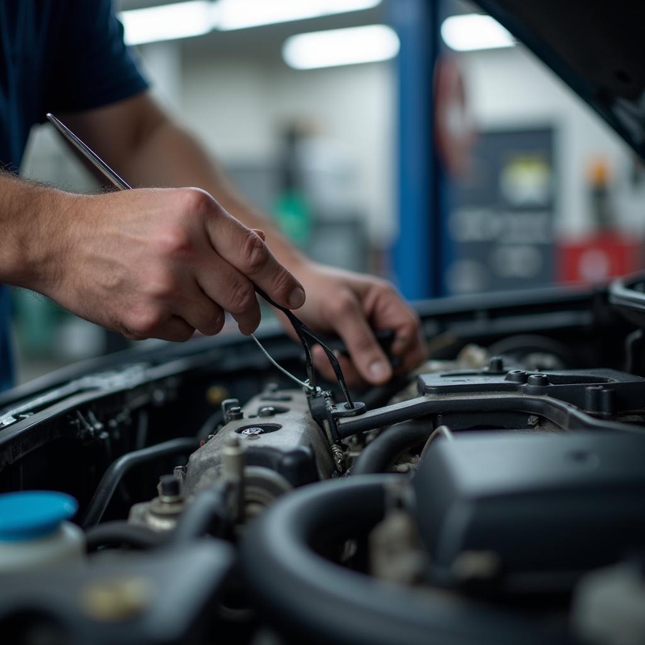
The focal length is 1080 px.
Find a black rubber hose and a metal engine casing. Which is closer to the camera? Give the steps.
Black rubber hose: pixel (125, 467), depth ≈ 82.2 cm
Metal engine casing: pixel (268, 446), depth ≈ 70.2 cm
Comparison: 70.2 < 82.2
Closer to the camera: metal engine casing
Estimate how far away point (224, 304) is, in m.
0.799
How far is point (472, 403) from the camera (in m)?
0.782
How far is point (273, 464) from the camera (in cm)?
69.3
